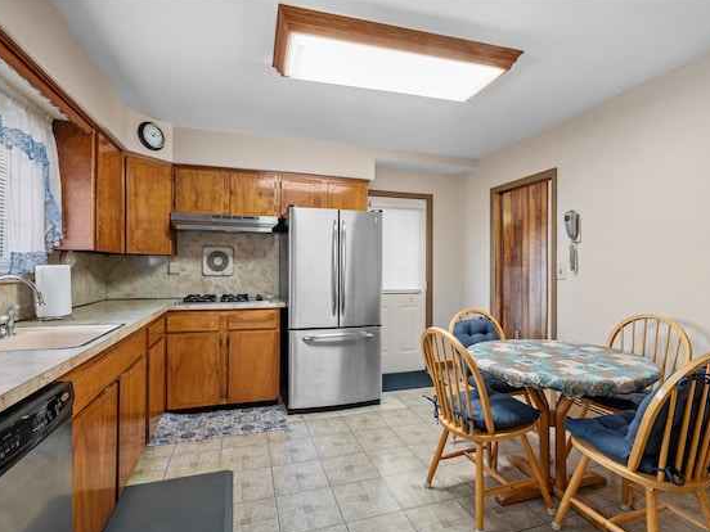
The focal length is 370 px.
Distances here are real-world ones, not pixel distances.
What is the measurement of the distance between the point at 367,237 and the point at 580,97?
75.9 inches

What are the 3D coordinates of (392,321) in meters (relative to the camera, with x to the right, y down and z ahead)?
(0.45, 0.66, 4.37)

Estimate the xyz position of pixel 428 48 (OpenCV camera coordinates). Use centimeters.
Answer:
(39, -116, 198)

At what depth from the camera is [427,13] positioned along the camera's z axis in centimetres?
183

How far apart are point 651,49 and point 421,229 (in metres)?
2.69

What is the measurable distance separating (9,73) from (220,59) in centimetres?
102

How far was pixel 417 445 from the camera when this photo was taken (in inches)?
102

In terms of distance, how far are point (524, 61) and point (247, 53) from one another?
1.66 metres

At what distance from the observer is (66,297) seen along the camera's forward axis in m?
2.18

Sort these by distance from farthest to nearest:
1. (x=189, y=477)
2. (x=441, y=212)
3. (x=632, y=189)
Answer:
1. (x=441, y=212)
2. (x=632, y=189)
3. (x=189, y=477)

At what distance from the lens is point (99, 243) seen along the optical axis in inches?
104

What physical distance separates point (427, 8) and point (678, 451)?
216cm

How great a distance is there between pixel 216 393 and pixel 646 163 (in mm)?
3684

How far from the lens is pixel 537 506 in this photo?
1920mm

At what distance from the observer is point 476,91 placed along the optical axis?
2.42m

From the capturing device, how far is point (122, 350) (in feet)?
6.14

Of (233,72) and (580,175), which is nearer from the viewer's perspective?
(233,72)

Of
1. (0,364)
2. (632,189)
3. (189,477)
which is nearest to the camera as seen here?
(0,364)

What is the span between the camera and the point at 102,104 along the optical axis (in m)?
2.44

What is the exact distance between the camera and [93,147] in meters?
2.51

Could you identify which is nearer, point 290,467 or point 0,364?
point 0,364

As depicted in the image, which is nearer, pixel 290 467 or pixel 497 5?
pixel 497 5

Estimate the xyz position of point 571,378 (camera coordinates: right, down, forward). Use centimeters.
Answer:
(96, 50, 164)
